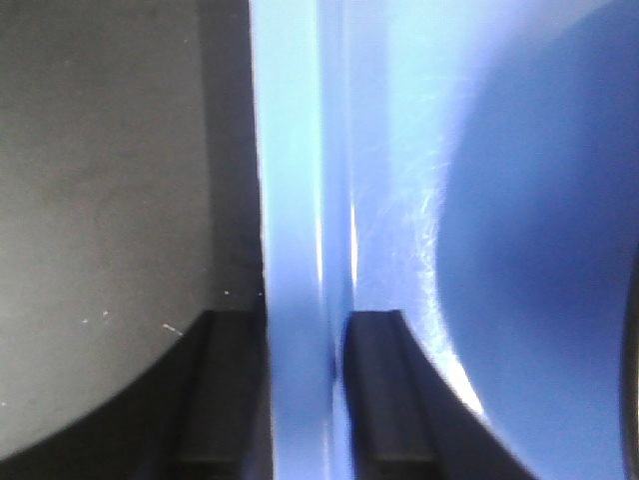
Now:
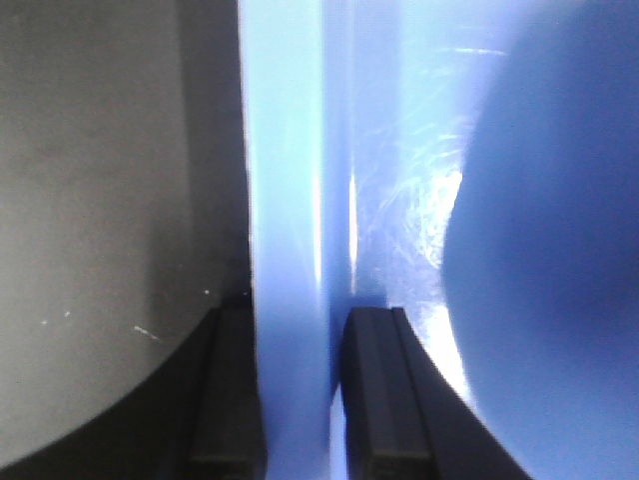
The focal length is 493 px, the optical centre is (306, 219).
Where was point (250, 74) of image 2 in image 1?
[263, 95]
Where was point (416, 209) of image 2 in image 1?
[410, 216]
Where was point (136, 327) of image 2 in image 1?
[164, 325]
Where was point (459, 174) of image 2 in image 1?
[447, 184]
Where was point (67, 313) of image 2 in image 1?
[105, 313]
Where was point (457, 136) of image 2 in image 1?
[444, 151]
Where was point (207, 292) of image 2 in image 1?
[227, 293]
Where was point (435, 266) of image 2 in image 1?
[429, 267]
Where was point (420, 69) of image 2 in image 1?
[407, 95]
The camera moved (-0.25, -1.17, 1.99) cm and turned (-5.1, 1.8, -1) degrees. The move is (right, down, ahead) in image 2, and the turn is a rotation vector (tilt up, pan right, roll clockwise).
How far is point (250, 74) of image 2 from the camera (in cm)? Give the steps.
Match in image 1: (263, 95)
Lens distortion: small
Corrected for the turn = (263, 95) rotated by (5.1, -1.8, 1) degrees = (249, 46)
Shift in y = 46 - 74 = -28 px
Pixels from centre = 46 - 219 = -173 px
Depth = (focal length * move down - pixels from centre * move ahead) / shift = (493 * (-1.17) - (-173) * 1.99) / (-28) = (-576.81 - (-344.27)) / (-28) = -232.54 / (-28) = 8.3 cm
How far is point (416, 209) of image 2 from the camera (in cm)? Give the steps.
Match in image 1: (410, 216)
Lens distortion: small
Corrected for the turn = (410, 216) rotated by (5.1, -1.8, 1) degrees = (395, 174)
Shift in y = 174 - 209 = -35 px
Pixels from centre = 174 - 219 = -45 px
Depth = (focal length * move down - pixels from centre * move ahead) / shift = (493 * (-1.17) - (-45) * 1.99) / (-35) = (-576.81 - (-89.55)) / (-35) = -487.26 / (-35) = 13.9 cm
